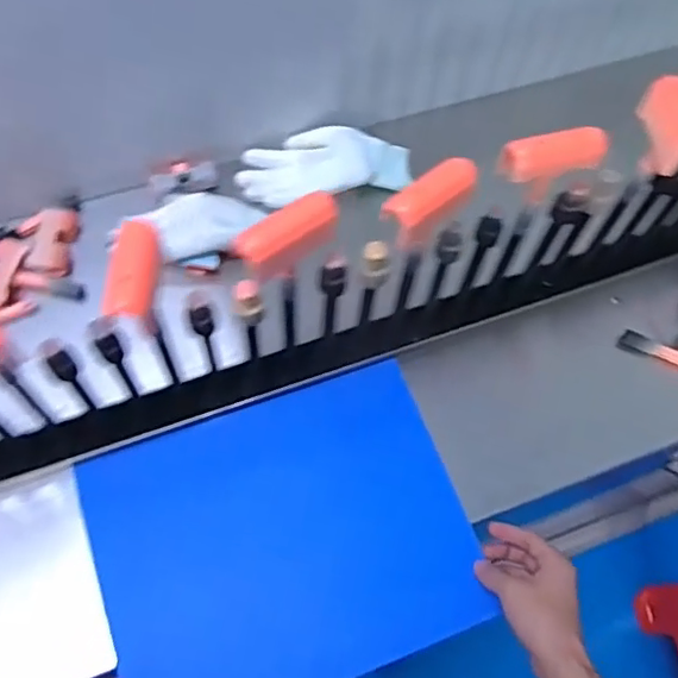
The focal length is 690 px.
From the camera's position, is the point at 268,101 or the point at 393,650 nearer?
the point at 393,650

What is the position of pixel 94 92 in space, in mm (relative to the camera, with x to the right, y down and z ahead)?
(-276, -279, 780)

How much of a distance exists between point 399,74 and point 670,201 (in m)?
0.354

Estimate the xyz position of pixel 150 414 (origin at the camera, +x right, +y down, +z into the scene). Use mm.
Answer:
(-181, 72, 661)

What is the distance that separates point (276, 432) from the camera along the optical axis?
690 millimetres

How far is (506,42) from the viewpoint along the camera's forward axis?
868 millimetres

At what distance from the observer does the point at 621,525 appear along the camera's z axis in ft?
4.833

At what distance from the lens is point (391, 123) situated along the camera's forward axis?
0.903m

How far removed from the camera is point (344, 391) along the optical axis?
0.704 metres

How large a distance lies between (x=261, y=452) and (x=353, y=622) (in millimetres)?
186

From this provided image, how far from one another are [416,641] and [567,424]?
432 millimetres

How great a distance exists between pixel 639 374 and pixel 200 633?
65.1 cm

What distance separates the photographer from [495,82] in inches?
35.98

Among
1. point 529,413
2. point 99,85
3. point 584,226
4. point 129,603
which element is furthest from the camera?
point 529,413

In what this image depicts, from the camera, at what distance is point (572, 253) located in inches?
28.57

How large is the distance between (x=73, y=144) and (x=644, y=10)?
735mm

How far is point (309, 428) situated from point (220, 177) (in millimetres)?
324

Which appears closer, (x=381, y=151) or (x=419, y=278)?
(x=419, y=278)

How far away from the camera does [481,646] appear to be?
4.519 feet

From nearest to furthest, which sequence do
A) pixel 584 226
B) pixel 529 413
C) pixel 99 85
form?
pixel 584 226
pixel 99 85
pixel 529 413

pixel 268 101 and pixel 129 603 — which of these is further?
pixel 268 101

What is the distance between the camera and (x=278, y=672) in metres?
0.644

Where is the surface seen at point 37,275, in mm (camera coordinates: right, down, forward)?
(-328, -69, 751)
